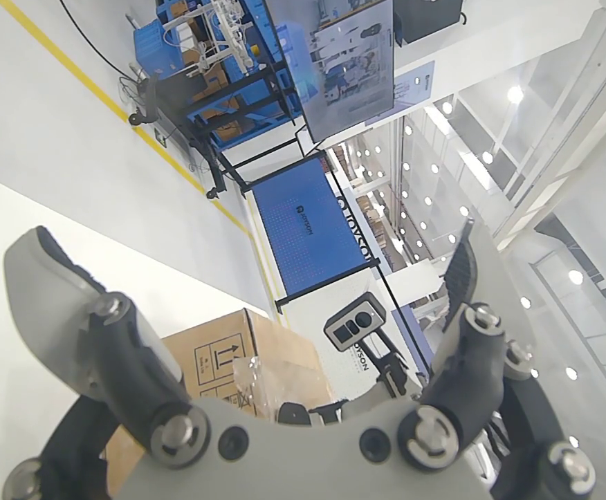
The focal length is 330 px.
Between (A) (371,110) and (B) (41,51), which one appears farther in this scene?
(A) (371,110)

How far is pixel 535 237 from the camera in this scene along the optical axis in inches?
236.12

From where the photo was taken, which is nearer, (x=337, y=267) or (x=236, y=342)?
(x=236, y=342)

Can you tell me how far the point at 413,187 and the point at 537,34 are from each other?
10.960 feet

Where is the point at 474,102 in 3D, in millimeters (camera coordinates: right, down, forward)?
(2712, -2311, 4910)

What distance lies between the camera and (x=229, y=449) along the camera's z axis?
6.4 cm

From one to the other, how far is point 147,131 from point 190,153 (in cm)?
65.1

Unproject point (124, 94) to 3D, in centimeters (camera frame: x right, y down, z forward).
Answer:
(-114.4, -98.9, 199.9)

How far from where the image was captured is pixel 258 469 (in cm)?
6.1

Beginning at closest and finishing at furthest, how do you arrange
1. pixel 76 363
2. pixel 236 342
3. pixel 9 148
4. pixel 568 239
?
1. pixel 76 363
2. pixel 236 342
3. pixel 9 148
4. pixel 568 239

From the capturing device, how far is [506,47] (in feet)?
10.507

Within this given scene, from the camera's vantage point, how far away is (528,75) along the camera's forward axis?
4072mm

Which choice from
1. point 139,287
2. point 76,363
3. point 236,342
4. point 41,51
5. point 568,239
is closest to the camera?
point 76,363

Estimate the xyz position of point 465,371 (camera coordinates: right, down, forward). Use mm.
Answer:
(35, 26, 72)

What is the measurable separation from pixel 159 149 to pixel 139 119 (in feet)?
0.952

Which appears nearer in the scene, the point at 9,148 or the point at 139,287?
the point at 139,287

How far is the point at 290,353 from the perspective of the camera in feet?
1.378

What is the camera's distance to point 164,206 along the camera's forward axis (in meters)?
2.030

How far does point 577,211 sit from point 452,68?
354.5 centimetres

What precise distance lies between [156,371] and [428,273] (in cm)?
631.1

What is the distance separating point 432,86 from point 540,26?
125.0 cm

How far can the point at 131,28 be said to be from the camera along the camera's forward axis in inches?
98.08

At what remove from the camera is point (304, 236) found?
3.633 metres
